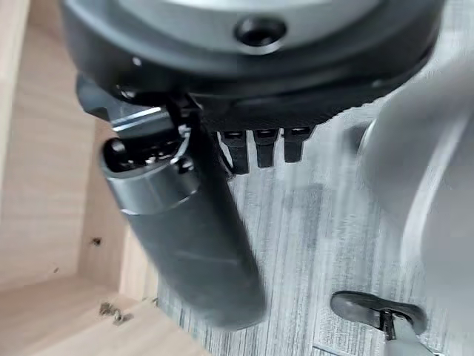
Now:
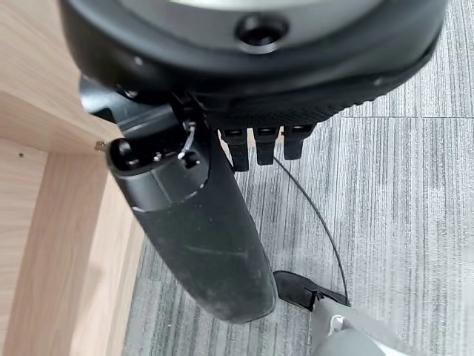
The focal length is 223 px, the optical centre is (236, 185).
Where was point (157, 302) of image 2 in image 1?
hidden
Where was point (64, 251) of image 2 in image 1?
hidden
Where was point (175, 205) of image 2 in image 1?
on the gripper
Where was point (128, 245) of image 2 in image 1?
hidden
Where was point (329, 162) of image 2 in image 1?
hidden
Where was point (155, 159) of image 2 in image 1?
on the gripper
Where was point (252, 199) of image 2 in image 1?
hidden
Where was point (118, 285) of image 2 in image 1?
hidden
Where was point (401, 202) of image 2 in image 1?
hidden
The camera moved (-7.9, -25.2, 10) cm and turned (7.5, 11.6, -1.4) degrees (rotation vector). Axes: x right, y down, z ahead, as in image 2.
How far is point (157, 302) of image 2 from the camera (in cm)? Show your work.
In image 1: hidden, so can't triangulate
Depth by eye ≈ 58.4 cm
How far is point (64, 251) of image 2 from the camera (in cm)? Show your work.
In image 1: hidden, so can't triangulate
Depth by eye ≈ 58.2 cm
